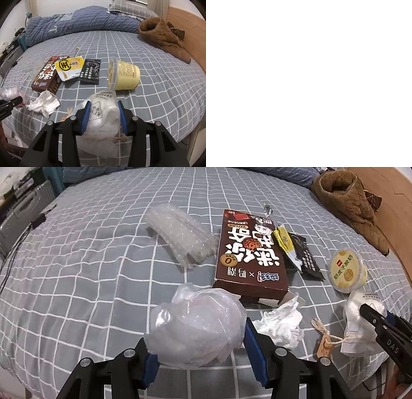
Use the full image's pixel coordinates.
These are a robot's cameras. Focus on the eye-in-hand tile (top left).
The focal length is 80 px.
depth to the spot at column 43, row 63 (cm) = 26
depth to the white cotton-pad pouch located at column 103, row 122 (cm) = 10
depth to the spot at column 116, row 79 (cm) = 16
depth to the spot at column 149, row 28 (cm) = 44
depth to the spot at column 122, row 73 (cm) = 16
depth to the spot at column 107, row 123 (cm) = 10
